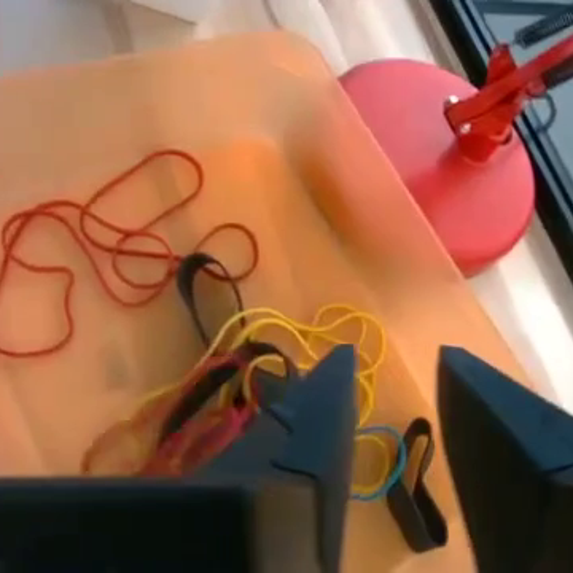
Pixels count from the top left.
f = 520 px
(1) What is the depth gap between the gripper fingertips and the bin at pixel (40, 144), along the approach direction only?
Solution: 13.3 cm
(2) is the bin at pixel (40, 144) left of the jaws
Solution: yes
